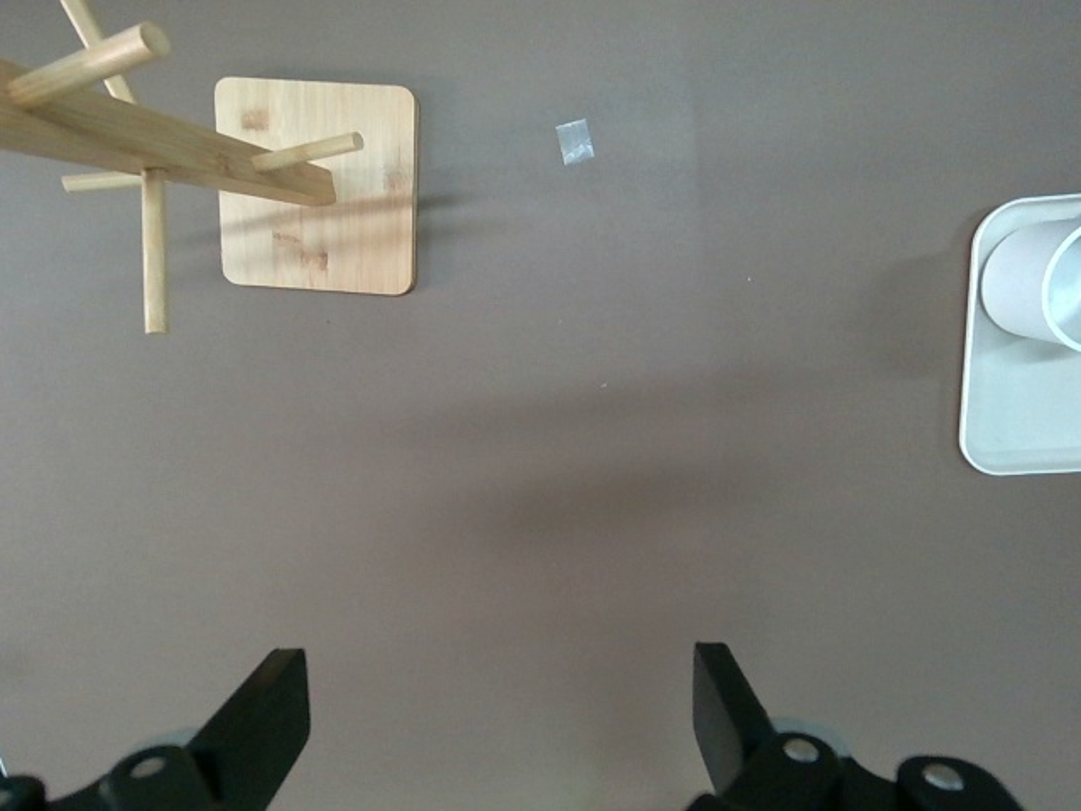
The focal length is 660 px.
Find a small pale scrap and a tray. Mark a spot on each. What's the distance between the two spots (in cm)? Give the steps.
Small pale scrap: at (575, 142), depth ≈ 50.8 cm
Tray: at (1014, 446), depth ≈ 53.7 cm
Gap across the image ≈ 43.6 cm
Depth gap = 53.7 − 50.8 = 2.9 cm
Distance = √(gap across the image² + depth gap²) = √(43.6² + 2.9²) = 43.7 cm
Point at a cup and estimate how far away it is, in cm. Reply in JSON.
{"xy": [1034, 279], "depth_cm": 44.2}
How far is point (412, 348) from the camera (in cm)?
55.3
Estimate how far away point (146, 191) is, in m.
0.309
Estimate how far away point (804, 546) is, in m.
0.569
